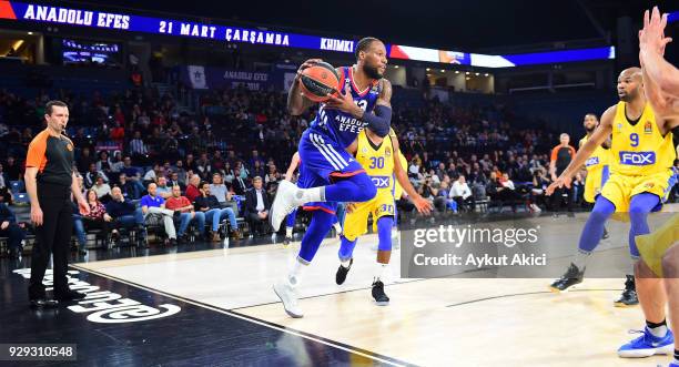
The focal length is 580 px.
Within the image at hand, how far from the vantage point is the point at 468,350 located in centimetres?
321

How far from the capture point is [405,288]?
5184mm

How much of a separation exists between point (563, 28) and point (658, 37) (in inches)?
1276

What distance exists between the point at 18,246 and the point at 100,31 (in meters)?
13.2

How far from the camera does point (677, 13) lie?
84.3 ft

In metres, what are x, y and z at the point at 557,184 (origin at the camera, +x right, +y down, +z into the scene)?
(1.75, 0.01, 4.68)

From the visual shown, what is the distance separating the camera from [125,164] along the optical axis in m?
12.0

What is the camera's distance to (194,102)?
19.5 meters

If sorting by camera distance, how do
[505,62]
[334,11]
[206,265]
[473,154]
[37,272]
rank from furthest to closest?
1. [505,62]
2. [334,11]
3. [473,154]
4. [206,265]
5. [37,272]

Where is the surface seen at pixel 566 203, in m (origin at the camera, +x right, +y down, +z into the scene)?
(5.91, 0.52, 15.17)

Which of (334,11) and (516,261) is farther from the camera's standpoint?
(334,11)

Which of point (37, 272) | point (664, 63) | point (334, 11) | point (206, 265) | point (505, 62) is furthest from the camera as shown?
point (505, 62)

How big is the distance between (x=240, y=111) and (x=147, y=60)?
21.5 ft

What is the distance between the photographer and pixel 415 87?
29.8m

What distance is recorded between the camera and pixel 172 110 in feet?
55.7

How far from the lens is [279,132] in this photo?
55.9 ft

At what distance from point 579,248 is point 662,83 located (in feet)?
8.84

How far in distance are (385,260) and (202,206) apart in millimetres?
6184

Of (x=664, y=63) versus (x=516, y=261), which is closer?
(x=664, y=63)

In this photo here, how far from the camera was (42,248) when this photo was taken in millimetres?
4715

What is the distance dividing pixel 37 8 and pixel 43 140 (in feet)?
49.0

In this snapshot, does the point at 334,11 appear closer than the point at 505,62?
Yes

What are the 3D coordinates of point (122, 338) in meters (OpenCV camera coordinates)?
(-1.36, 0.97, 3.64)
